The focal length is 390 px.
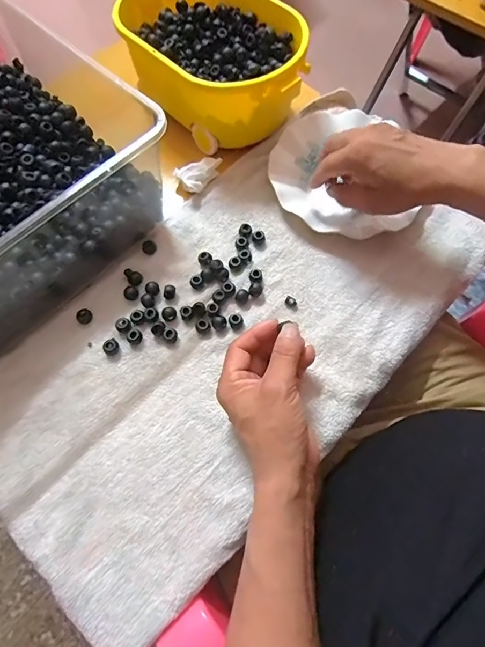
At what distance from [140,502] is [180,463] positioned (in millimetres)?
47

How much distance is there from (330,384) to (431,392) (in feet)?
0.452

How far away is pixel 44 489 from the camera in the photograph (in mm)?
352

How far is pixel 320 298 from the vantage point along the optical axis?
425 millimetres

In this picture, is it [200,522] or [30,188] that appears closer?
[200,522]

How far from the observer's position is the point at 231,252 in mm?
449

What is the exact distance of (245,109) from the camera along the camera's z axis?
1.432 feet

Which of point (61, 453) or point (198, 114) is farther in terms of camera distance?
point (198, 114)

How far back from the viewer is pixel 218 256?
1.462 feet

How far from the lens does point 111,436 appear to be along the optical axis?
0.368 meters

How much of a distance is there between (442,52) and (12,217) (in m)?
1.224

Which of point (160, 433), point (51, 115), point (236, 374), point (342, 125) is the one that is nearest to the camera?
point (236, 374)

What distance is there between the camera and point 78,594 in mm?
315

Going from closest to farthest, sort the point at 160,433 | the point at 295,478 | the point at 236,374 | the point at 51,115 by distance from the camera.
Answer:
the point at 295,478
the point at 236,374
the point at 160,433
the point at 51,115

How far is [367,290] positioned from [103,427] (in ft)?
0.994

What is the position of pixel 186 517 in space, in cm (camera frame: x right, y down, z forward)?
(-4.8, 16.8, 33.9)

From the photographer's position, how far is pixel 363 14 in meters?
1.314

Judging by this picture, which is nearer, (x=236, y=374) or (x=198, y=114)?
(x=236, y=374)

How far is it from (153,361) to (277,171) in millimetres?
268

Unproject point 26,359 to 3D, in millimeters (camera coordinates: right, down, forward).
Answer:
(-214, 36, 388)

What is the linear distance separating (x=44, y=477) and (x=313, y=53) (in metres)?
1.666

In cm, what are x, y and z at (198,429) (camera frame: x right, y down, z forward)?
(-4.2, 10.1, 37.3)

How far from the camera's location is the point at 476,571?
0.855 feet
